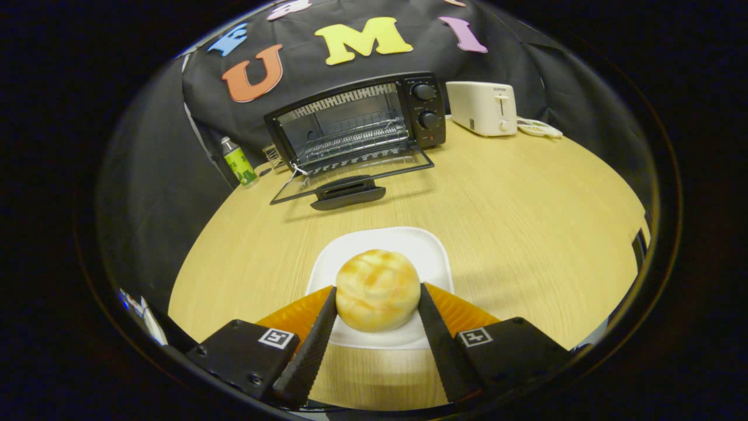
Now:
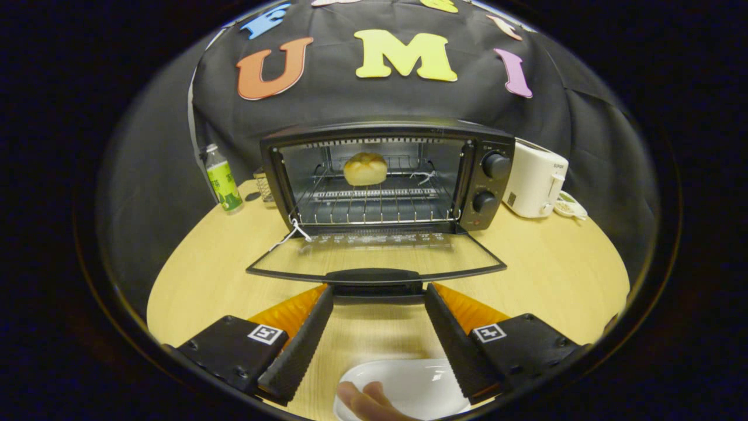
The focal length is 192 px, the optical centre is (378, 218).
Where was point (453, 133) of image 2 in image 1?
[385, 79]
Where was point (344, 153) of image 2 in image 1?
[327, 118]
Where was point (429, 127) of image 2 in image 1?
[363, 80]
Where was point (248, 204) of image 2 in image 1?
[262, 177]
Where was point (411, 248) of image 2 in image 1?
[379, 164]
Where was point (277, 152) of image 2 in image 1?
[276, 120]
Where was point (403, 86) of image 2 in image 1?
[369, 64]
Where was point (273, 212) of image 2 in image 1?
[282, 175]
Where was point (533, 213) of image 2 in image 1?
[494, 131]
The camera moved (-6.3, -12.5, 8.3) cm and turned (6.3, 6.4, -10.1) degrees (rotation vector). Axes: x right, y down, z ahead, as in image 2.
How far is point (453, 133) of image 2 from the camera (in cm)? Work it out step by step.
In image 1: (385, 79)
Lens distortion: too large to triangulate
Estimated depth ≈ 18.4 cm
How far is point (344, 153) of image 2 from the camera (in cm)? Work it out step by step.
In image 1: (327, 118)
Lens distortion: too large to triangulate
Estimated depth ≈ 40.4 cm
